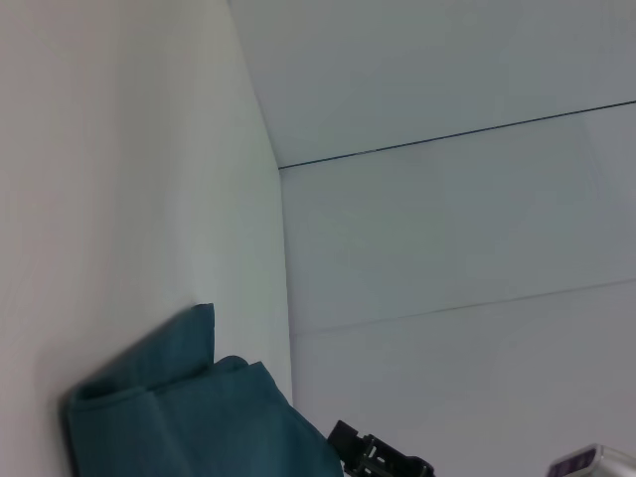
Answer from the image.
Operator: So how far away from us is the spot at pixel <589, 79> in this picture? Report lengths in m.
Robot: 1.096 metres or so.
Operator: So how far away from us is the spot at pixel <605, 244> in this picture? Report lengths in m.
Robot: 0.992 metres or so.
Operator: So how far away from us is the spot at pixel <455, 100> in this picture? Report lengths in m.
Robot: 1.109 metres or so.
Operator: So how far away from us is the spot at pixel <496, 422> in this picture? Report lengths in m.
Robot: 0.860 metres or so.
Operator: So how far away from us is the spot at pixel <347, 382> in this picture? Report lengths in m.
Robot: 0.941 metres or so.
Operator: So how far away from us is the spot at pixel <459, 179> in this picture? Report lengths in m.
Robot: 1.121 metres or so.
